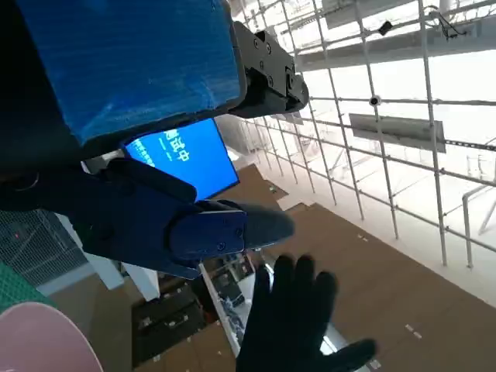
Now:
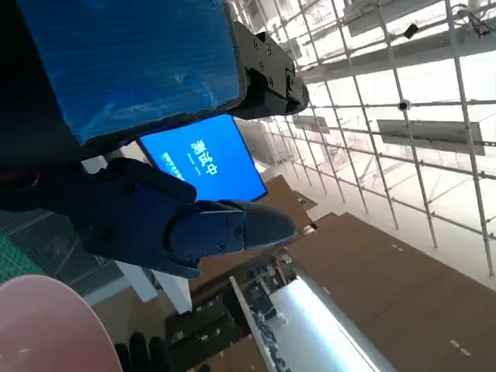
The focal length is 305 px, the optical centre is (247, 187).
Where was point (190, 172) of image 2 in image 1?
[161, 158]
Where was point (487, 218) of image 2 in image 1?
[444, 211]
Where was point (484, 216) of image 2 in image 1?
[442, 210]
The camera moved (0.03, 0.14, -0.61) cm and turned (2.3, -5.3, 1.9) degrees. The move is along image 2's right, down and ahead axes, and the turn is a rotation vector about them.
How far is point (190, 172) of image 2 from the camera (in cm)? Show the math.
Same point in image 1: (161, 158)
Lens distortion: small
With the camera's turn undone = (161, 158) rotated by (-2.3, 5.3, -1.9) degrees = (190, 173)
Parallax in y = 173 - 172 = 1 px, too small to triangulate
Estimated depth ≈ 107.4 cm
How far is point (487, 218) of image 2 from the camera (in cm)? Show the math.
Same point in image 1: (444, 211)
Lens distortion: small
With the camera's turn undone = (444, 211) rotated by (-2.3, 5.3, -1.9) degrees = (488, 218)
Parallax in x = 488 - 487 = 1 px, too small to triangulate
Estimated depth ≈ 263.8 cm
